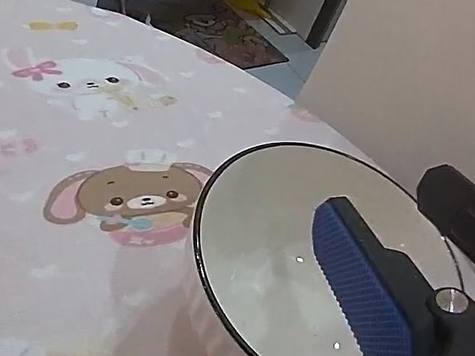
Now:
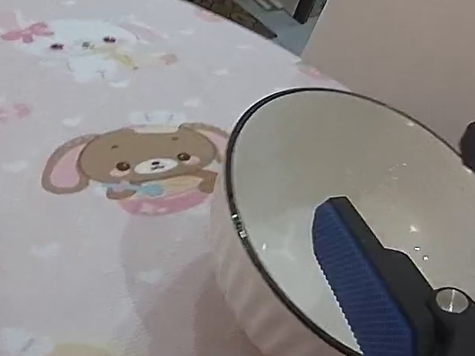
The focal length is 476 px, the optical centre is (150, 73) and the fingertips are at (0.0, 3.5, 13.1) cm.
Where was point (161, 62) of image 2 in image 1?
[159, 104]
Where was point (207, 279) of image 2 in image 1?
[182, 305]
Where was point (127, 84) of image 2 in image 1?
[126, 124]
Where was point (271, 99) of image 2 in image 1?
[246, 153]
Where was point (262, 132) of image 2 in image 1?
[235, 183]
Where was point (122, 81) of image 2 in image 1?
[122, 121]
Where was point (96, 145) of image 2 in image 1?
[94, 180]
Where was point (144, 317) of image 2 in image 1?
[125, 334]
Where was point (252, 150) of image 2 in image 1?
[223, 198]
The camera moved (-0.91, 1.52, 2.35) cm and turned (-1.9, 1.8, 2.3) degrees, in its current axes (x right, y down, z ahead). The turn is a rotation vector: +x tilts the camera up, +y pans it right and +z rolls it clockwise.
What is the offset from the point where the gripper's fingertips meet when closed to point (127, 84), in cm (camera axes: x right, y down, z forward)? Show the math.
Match in image 1: (126, 124)
Lens distortion: small
Without the rotation = (126, 124) rotated by (1.9, -1.8, -2.3) degrees = (113, 109)
Disparity in y = 109 - 84 = 25 px
Pixels from centre = 109 - 73 = 36 px
Depth = (focal length * move down - pixels from centre * move ahead) / disparity = (476 * 1.52 - 36 * 2.35) / 25 = (723.52 - 84.6) / 25 = 638.92 / 25 = 25.6 cm
Right of the camera = (x - centre x) * depth / focal length = (127 - 150) * 25.6 / 476 = -1.2 cm
Down from the camera = (y - centre y) * depth / focal length = (84 - 73) * 25.6 / 476 = 0.6 cm
Offset = (right, down, depth) - fingertips = (-1.2, 0.6, 25.6) - (0.0, 3.5, 13.1) = (-1.2, -2.9, 12.5) cm
If I closed now, would that point be between the fingertips? no
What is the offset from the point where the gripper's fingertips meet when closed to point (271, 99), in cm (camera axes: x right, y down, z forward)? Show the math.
Match in image 1: (246, 153)
Lens distortion: small
Without the rotation = (246, 153) rotated by (1.9, -1.8, -2.3) degrees = (233, 133)
Disparity in x = 233 - 271 = -38 px
Pixels from centre = 233 - 150 = 83 px
Depth = (focal length * move right - pixels from centre * move ahead) / disparity = (476 * (-0.91) - 83 * 2.35) / (-38) = (-433.16 - 195.05) / (-38) = -628.21 / (-38) = 16.5 cm
Right of the camera = (x - centre x) * depth / focal length = (271 - 150) * 16.5 / 476 = 4.2 cm
Down from the camera = (y - centre y) * depth / focal length = (99 - 73) * 16.5 / 476 = 0.9 cm
Offset = (right, down, depth) - fingertips = (4.2, 0.9, 16.5) - (0.0, 3.5, 13.1) = (4.2, -2.6, 3.4) cm
If I closed now, would that point be between the fingertips? no
